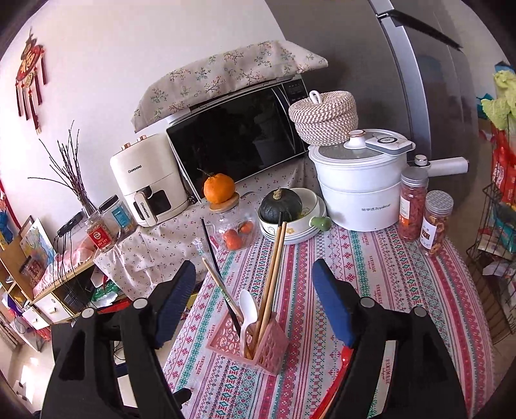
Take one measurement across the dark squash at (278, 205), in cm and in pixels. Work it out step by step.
Real size ≈ 9.9 cm
Edges: (260, 205), (302, 205)
Size in the image = 302 - 260 = 42 px
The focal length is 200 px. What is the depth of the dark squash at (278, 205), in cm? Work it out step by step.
Depth = focal length · real size / size in the image = 200 · 9.9 / 42 = 47.1 cm
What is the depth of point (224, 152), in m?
0.56
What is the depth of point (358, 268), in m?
0.34
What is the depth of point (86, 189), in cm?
73.0
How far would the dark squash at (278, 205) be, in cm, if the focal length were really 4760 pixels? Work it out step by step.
Depth = focal length · real size / size in the image = 4760 · 9.9 / 42 = 1122.0 cm
